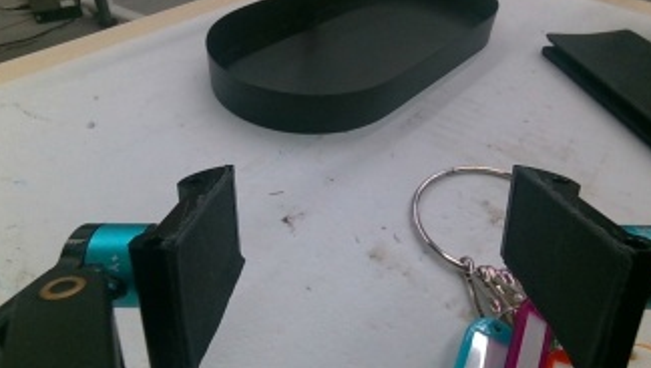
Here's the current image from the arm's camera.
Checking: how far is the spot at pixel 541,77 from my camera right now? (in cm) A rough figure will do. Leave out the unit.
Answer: 36
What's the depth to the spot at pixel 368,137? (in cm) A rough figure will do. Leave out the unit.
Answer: 29
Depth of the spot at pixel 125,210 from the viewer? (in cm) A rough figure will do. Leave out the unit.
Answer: 24
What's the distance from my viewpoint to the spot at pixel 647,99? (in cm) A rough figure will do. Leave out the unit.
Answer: 31
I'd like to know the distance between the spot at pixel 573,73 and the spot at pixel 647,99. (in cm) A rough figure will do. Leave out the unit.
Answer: 6
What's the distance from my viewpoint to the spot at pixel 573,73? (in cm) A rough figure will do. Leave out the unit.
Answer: 36
